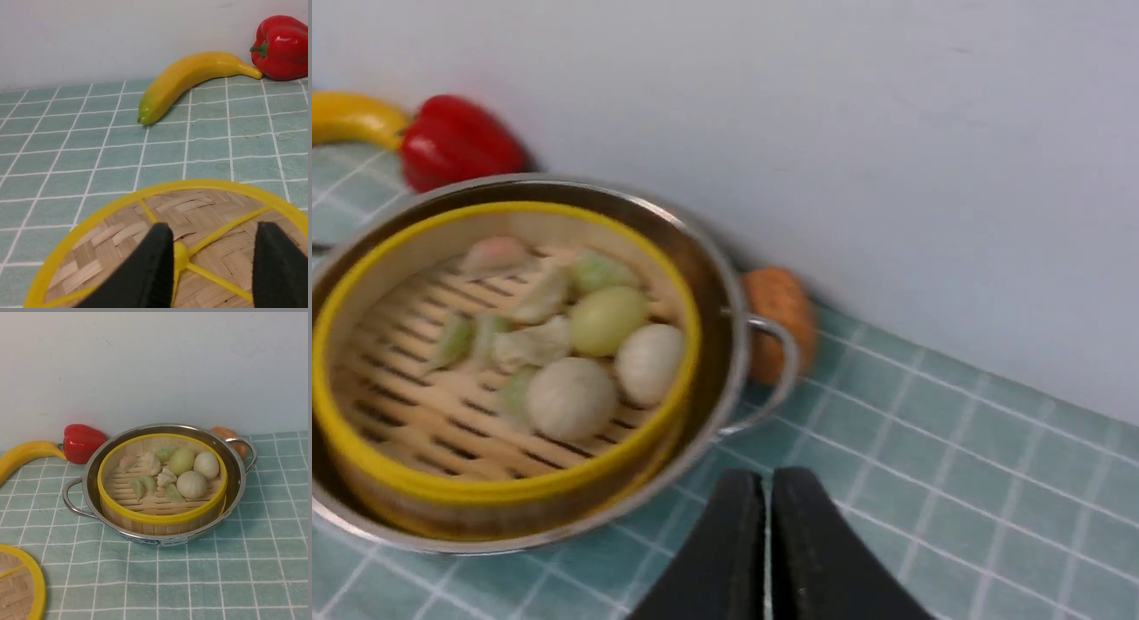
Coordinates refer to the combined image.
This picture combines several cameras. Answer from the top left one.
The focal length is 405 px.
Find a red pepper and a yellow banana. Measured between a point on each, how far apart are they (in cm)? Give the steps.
Red pepper: pixel (286, 47), depth ≈ 49.3 cm
Yellow banana: pixel (189, 81), depth ≈ 52.6 cm
Difference across the image ≈ 12.4 cm
Depth difference = 52.6 − 49.3 = 3.3 cm
Straight-line distance = √(difference across the image² + depth difference²) = √(12.4² + 3.3²) = 12.8 cm
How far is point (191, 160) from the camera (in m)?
0.414
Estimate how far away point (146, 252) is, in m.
0.095
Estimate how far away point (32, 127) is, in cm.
50.2
